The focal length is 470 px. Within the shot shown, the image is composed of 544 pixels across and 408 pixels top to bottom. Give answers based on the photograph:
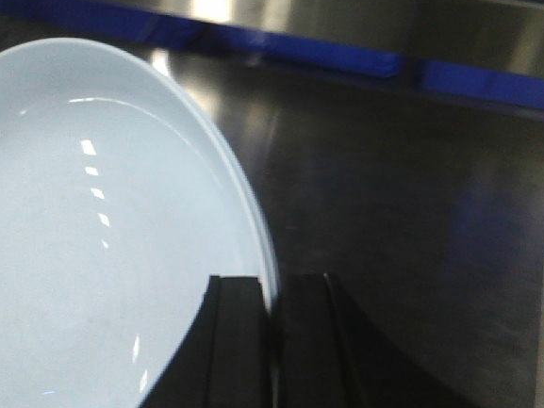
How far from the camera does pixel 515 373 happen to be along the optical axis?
28.8 centimetres

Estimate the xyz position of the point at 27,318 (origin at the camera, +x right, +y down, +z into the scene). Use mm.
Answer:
(-89, 42, 176)

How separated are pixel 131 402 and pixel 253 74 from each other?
349 mm

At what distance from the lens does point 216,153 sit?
0.458ft

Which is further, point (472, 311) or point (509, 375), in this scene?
point (472, 311)

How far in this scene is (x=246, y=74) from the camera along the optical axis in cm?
44.8

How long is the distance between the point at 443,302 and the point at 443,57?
0.19 meters

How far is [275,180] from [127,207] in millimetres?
222

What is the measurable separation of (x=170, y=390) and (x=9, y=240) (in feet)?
0.43

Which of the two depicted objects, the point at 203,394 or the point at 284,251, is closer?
the point at 203,394

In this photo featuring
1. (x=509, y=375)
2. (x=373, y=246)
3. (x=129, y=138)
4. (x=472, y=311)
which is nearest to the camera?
(x=129, y=138)

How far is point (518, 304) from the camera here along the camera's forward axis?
1.021 feet

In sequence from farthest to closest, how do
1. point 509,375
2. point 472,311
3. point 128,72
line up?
point 472,311, point 509,375, point 128,72

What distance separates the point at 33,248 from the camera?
17.9 cm

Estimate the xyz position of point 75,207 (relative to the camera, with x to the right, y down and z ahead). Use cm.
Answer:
(-7.2, 0.1, 17.5)

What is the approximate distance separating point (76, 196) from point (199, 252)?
56 mm

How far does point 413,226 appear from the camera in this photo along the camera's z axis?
35.0cm

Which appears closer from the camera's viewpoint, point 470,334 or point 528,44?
point 470,334

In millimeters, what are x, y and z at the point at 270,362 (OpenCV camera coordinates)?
(0, 29, 88)

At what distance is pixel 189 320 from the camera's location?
0.15 meters

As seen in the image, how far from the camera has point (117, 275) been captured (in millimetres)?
169

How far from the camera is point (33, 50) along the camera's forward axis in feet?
0.51

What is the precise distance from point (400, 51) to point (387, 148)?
78 mm
